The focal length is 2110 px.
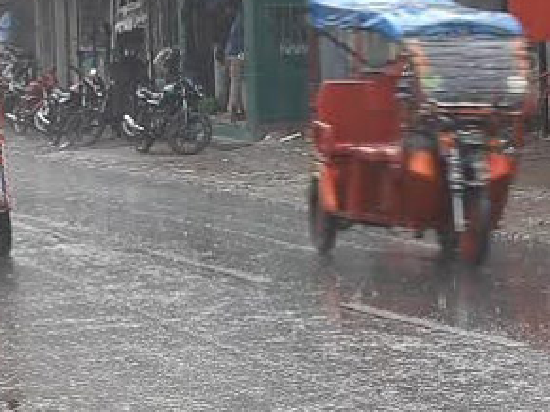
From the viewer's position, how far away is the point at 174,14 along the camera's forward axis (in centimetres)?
3781

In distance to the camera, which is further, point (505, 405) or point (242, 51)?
point (242, 51)

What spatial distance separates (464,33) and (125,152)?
16.7 meters

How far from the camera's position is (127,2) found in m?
40.0

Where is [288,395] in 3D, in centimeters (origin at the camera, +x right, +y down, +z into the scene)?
(6, 92, 1016)

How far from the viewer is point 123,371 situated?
1116 centimetres

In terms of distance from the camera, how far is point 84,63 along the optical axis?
4325 cm

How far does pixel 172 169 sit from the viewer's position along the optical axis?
91.4 ft

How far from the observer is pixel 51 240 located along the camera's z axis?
61.2 ft

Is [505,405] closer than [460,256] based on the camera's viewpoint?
Yes

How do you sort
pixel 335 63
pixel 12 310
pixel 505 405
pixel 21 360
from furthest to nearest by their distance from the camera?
pixel 335 63, pixel 12 310, pixel 21 360, pixel 505 405

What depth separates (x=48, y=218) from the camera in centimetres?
2105

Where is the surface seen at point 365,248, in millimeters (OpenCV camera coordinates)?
(727, 341, 16892)

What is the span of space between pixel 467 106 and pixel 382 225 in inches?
50.8

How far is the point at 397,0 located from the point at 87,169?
12357 millimetres

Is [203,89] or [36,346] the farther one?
[203,89]

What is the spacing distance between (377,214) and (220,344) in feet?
14.4

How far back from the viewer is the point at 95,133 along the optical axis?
114 feet

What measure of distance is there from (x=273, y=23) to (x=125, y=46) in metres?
6.98

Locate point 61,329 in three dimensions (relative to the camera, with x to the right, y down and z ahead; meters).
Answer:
(-1.31, 0.76, 12.94)

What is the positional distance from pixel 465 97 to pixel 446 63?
29 centimetres

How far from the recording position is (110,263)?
1648 centimetres

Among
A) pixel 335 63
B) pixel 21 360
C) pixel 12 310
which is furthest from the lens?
pixel 335 63
